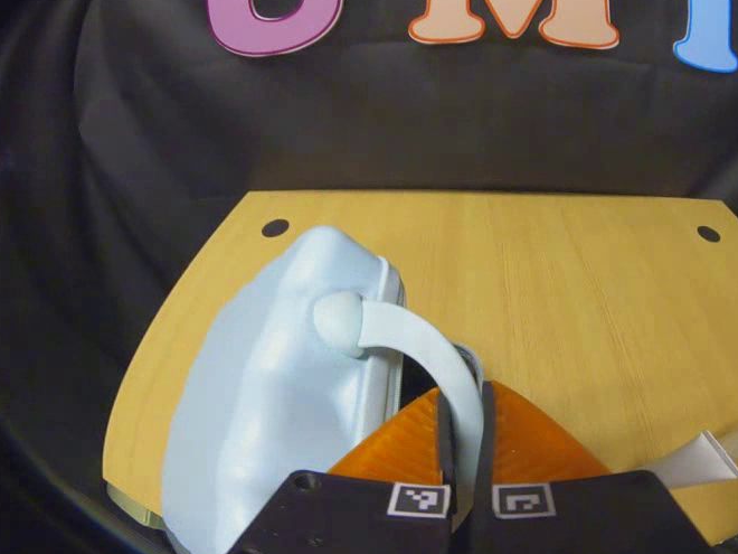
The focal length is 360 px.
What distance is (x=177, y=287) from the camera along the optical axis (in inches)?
23.72

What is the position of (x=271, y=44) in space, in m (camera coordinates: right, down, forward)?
(-0.198, -0.414, 0.462)

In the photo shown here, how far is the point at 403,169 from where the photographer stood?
648mm

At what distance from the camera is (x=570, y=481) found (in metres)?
0.06

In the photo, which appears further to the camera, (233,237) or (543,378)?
(233,237)

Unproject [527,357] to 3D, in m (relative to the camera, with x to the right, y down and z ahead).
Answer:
(0.183, 0.115, 0.390)

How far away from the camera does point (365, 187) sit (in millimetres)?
698

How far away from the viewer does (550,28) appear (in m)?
0.37

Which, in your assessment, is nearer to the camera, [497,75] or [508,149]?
[497,75]

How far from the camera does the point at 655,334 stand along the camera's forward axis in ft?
1.18

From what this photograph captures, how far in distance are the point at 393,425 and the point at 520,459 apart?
0.146 ft

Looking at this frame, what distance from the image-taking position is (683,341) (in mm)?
338

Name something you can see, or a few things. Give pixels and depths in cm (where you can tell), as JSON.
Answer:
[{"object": "pale blue suitcase", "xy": [263, 402]}, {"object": "wooden table", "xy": [588, 302], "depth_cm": 42.5}]

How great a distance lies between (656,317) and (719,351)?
12.1cm

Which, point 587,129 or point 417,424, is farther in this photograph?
point 587,129

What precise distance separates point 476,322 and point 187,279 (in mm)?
516

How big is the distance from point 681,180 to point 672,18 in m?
0.40

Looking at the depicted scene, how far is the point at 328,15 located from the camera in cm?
41.0
